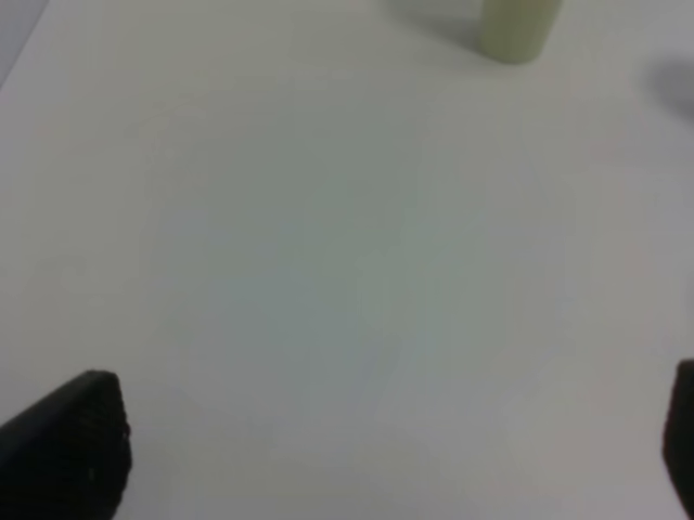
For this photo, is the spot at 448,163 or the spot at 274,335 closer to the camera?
The spot at 274,335
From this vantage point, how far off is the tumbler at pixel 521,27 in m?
0.452 m
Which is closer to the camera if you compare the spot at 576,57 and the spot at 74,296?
The spot at 74,296
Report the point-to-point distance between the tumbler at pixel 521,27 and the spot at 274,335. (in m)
0.277 m
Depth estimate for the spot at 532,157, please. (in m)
0.422 m
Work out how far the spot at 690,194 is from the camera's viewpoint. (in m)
0.402 m
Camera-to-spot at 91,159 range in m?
0.411 m
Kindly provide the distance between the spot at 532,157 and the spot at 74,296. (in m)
0.284 m
